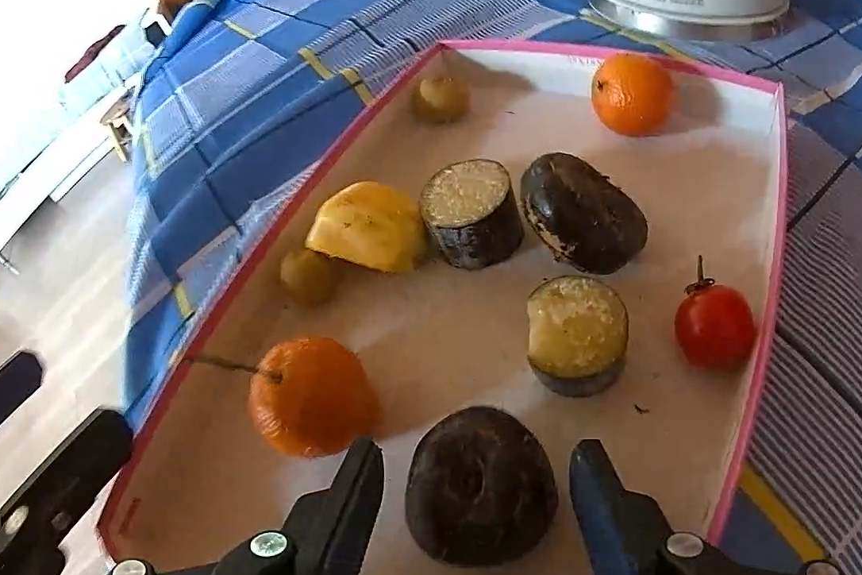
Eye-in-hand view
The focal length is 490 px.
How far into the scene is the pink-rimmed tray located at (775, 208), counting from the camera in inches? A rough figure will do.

6

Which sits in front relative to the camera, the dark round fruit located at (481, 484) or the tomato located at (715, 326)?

dark round fruit

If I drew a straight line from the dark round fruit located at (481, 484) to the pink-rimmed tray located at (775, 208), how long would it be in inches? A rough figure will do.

5

